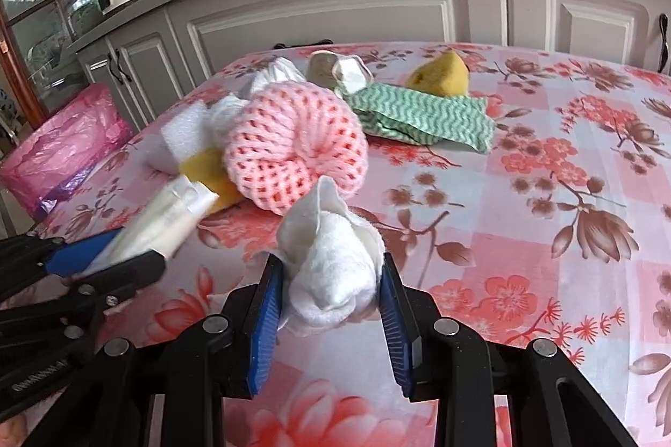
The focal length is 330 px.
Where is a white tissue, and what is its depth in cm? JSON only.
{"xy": [330, 250], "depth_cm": 10.2}
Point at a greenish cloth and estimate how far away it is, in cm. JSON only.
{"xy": [402, 114], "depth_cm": 24.7}
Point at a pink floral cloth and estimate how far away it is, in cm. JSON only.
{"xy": [602, 231], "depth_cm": 15.6}
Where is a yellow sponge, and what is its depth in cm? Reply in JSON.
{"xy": [444, 76], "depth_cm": 24.6}
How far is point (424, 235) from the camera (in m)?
0.194
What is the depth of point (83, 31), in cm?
115.0
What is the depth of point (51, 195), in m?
0.344
